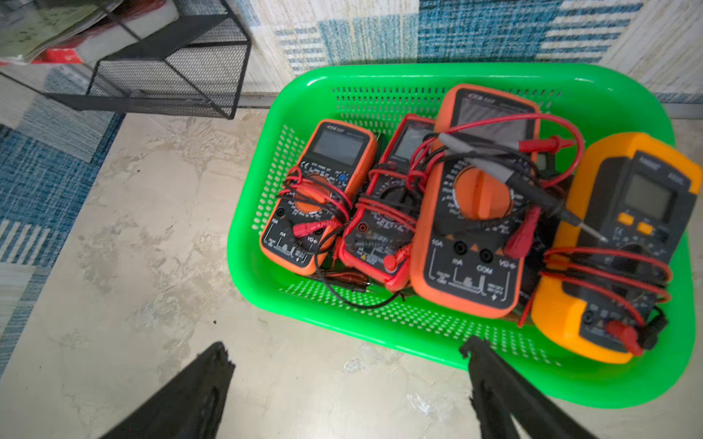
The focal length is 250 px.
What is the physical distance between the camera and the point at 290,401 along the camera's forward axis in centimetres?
29.9

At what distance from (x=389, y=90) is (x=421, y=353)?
258 mm

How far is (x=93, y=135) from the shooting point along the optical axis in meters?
0.53

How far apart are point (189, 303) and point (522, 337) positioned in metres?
0.42

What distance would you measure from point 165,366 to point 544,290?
1.512ft

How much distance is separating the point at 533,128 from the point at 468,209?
3.28 inches

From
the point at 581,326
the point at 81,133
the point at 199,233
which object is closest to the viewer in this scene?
the point at 581,326

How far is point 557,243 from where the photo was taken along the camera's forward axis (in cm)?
18.1

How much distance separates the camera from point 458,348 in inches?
7.55

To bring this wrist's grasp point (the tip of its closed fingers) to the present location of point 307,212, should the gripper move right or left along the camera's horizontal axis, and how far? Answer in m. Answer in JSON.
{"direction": "left", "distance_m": 0.044}

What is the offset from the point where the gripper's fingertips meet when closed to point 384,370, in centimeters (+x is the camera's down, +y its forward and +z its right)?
(11.5, 19.0, 4.2)

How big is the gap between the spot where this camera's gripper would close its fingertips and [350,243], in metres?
0.14

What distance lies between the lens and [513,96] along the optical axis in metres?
0.21

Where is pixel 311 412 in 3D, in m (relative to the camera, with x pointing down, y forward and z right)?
(0.215, 0.291, -0.043)

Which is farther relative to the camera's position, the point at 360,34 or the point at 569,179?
the point at 360,34

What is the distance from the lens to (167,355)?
1.158 feet

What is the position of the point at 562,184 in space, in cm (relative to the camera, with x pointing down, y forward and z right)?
(-2.5, 19.9, 17.4)

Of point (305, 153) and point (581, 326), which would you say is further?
point (305, 153)

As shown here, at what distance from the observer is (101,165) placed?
1.643 feet

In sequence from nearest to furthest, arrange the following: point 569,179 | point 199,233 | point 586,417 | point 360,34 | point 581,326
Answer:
point 581,326 → point 569,179 → point 586,417 → point 360,34 → point 199,233

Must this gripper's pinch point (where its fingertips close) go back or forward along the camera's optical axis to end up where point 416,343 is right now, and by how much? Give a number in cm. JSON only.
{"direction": "forward", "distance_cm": 10.4}

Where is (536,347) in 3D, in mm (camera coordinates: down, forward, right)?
(101, 204, 157)

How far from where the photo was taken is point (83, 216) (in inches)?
18.56

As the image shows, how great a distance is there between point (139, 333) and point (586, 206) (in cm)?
55.0

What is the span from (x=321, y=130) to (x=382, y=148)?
8.3 centimetres

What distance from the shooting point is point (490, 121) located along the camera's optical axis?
19.3 cm

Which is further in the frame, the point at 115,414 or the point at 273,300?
the point at 115,414
